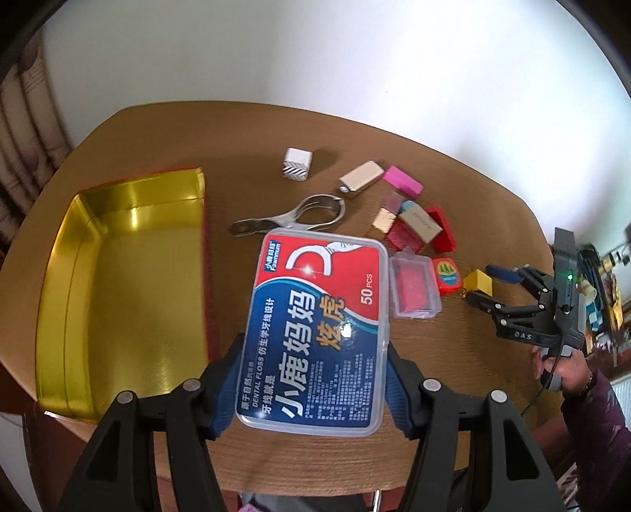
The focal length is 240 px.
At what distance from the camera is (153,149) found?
287mm

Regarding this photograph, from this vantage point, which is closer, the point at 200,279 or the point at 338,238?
the point at 338,238

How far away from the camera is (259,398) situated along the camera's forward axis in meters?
0.081

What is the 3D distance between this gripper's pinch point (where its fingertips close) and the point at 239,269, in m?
0.126

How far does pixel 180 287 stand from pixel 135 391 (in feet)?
0.372

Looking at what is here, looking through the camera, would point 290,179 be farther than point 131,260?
Yes

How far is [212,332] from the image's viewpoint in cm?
19.2

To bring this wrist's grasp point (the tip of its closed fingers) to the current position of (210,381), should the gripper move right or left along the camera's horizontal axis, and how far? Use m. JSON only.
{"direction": "left", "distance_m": 0.036}

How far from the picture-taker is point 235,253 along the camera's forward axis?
0.773 ft

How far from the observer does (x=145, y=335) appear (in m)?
0.183

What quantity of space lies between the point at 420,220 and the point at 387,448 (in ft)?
0.805

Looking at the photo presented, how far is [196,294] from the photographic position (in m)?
0.211

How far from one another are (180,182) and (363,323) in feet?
0.787

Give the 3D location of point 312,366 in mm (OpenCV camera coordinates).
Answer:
(0, 36, 86)

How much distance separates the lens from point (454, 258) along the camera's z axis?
0.291m

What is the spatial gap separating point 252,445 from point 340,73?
571mm

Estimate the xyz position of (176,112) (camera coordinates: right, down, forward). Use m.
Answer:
(-0.265, -0.308, 0.342)

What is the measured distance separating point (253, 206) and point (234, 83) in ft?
1.157

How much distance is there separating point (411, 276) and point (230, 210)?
0.212m

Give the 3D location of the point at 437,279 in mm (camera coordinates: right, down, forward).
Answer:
(145, 11, 255)

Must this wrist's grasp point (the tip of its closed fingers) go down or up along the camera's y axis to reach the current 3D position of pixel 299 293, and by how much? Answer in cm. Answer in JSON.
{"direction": "up", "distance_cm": 2.5}

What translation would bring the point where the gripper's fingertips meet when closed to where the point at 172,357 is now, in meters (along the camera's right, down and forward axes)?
(-0.124, 0.043, 0.051)

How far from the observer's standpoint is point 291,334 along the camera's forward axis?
9.1 cm

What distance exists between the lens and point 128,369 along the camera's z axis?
164 mm

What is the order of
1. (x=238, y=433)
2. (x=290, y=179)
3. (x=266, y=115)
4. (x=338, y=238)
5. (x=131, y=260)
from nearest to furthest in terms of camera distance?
(x=338, y=238) < (x=238, y=433) < (x=131, y=260) < (x=290, y=179) < (x=266, y=115)

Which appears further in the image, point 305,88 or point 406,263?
point 305,88

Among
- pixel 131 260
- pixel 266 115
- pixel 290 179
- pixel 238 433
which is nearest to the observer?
pixel 238 433
